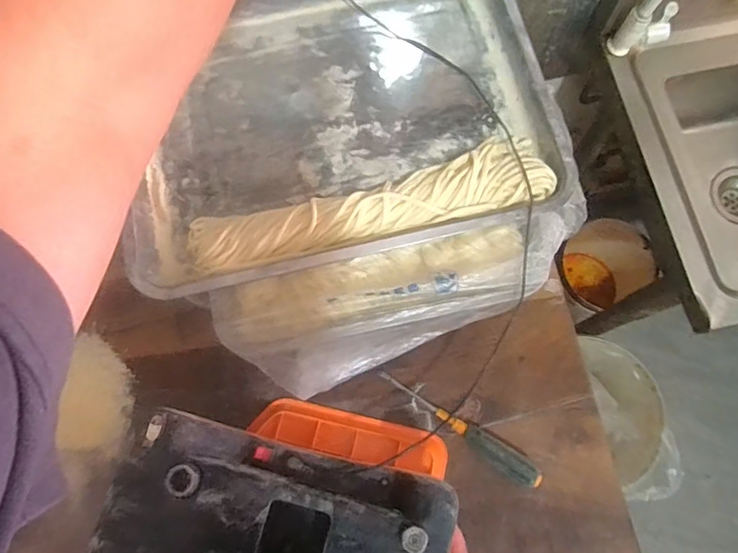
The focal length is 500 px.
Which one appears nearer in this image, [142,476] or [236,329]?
[142,476]

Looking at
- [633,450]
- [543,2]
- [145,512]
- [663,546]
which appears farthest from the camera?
[663,546]

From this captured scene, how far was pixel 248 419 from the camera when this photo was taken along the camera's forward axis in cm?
54.1

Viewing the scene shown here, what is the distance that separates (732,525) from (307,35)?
1.460 meters

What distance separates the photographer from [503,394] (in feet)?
1.754

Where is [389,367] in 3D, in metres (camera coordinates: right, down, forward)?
(0.023, 0.100, 0.555)

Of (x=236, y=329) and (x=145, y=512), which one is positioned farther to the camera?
(x=236, y=329)

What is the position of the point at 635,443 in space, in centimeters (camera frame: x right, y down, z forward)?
(54.2, 33.8, 99.0)

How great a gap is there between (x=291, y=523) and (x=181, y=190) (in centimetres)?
34.5

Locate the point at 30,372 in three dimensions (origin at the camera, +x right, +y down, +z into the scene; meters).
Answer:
(-0.108, 0.031, 0.169)

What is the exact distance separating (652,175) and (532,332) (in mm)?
334

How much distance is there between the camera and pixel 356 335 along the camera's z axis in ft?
1.596

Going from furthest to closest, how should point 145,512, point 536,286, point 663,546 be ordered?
1. point 663,546
2. point 536,286
3. point 145,512

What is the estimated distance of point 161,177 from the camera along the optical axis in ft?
1.779

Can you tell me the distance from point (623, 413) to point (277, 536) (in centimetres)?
86.6

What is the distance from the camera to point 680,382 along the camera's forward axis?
4.414 feet

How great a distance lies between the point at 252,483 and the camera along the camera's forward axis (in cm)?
42.6

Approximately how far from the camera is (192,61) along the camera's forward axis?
9.25 inches

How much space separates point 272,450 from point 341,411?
9.1 centimetres

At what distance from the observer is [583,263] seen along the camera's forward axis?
1.367 meters

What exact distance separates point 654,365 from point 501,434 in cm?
110.0

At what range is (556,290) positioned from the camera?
56.3cm

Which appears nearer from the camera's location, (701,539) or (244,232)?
(244,232)
